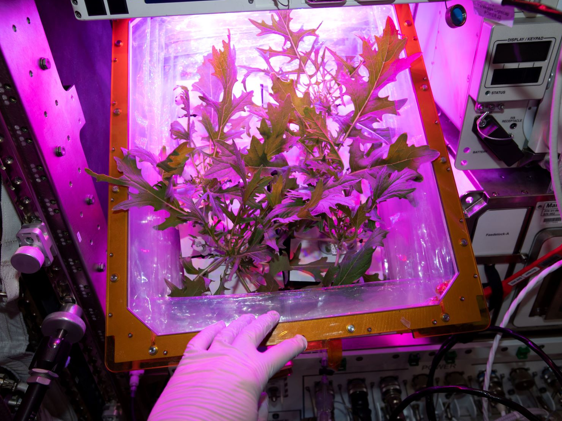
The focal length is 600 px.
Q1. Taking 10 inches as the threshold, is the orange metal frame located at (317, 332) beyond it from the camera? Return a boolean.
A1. True

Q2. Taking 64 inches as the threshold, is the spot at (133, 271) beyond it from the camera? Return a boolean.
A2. False

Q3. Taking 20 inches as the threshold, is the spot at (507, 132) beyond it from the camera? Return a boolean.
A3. True

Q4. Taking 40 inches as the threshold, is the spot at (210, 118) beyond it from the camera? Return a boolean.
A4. False

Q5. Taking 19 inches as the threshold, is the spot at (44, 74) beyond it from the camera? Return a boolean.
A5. True

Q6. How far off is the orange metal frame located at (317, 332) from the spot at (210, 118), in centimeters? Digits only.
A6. 27.2

